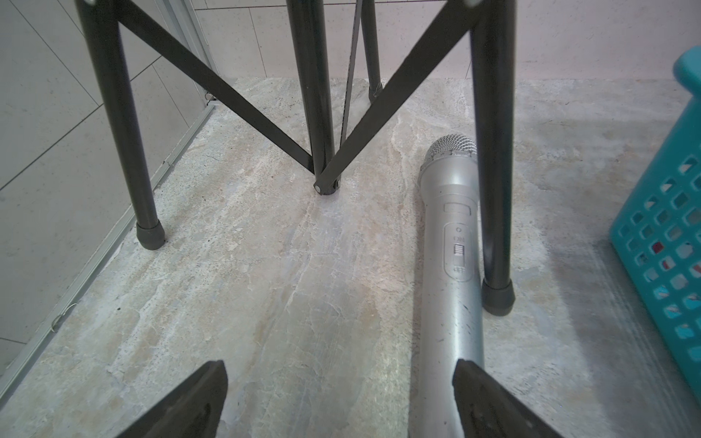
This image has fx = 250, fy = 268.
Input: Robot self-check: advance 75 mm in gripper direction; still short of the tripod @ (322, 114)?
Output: yep
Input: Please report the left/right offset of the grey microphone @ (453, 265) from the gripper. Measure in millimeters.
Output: 66 mm right
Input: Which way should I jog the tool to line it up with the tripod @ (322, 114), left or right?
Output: left
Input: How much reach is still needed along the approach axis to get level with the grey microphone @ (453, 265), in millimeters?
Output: approximately 58 mm
